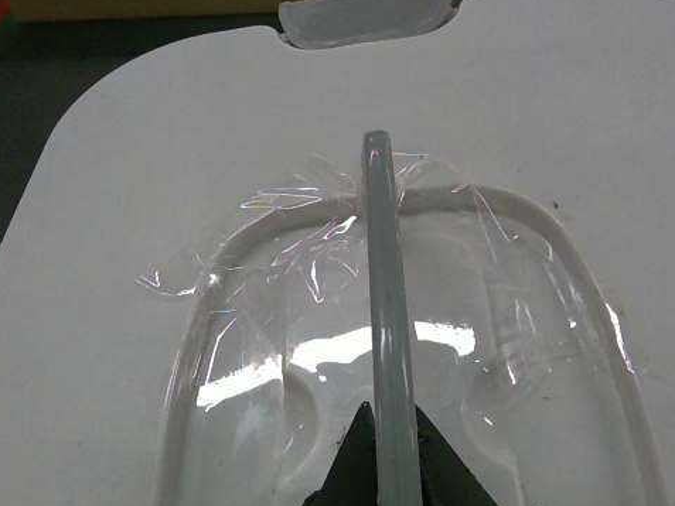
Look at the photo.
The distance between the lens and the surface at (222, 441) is 119 millimetres.
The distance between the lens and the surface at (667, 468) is 104 millimetres.
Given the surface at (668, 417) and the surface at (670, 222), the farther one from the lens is the surface at (670, 222).
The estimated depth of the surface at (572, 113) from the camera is 167 millimetres.
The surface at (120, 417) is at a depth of 126 millimetres.
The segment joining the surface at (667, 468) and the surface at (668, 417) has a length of 10 millimetres.
